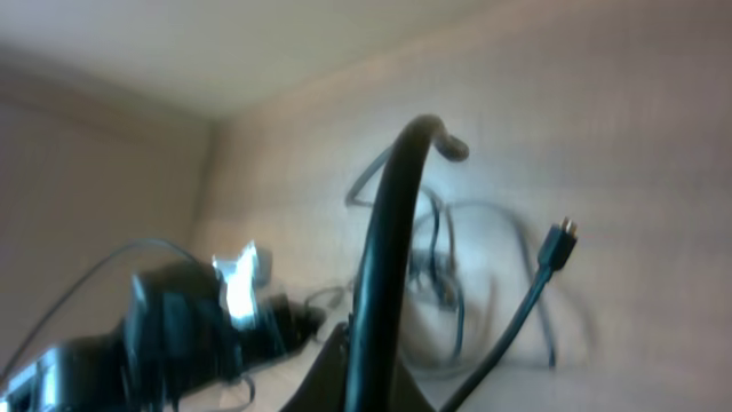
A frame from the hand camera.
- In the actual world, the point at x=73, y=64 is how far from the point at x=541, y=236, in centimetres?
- around 98 centimetres
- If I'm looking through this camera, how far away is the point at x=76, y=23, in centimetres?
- around 64 centimetres
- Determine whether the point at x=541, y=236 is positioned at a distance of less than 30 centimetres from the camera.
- no
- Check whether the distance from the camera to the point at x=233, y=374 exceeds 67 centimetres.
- no
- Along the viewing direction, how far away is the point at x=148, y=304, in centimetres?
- around 29 centimetres
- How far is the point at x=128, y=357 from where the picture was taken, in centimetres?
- around 30 centimetres
